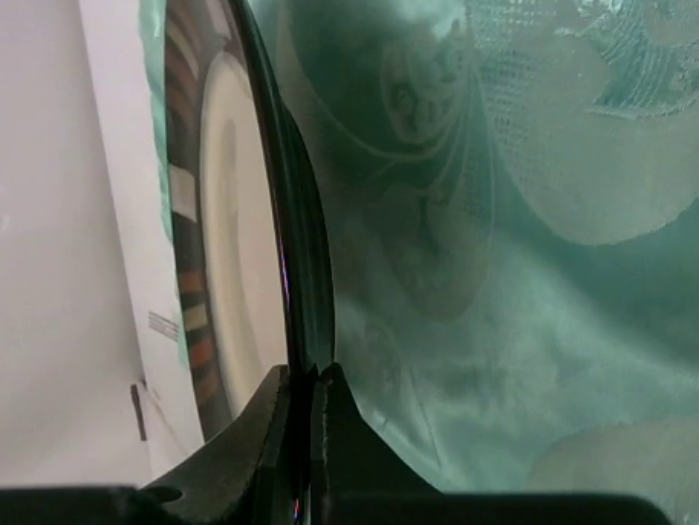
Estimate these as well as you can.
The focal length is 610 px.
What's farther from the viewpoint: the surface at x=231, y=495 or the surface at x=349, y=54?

surface at x=349, y=54

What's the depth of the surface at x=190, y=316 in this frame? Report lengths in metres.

0.313

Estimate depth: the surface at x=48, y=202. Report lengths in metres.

0.653

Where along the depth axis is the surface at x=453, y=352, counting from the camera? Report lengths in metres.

0.206

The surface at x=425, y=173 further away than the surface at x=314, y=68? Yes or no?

No

